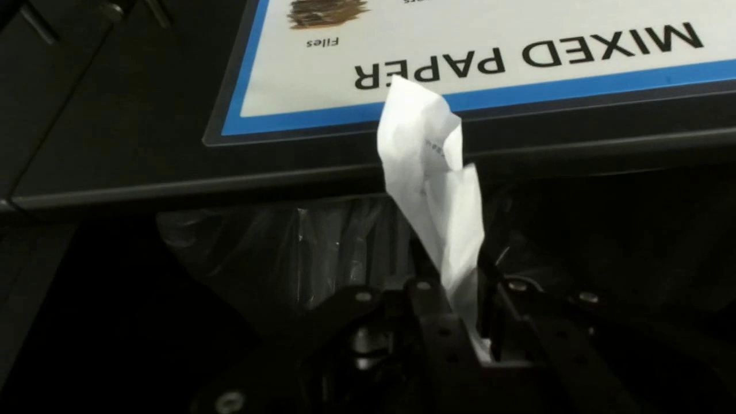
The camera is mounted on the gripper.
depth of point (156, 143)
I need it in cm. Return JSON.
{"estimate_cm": 20.5}
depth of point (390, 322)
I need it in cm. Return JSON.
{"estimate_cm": 11.9}
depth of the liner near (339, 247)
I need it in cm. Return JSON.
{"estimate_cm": 47.9}
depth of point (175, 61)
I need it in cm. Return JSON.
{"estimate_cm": 24.2}
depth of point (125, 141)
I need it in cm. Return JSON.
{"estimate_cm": 20.9}
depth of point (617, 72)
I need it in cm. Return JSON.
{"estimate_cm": 18.7}
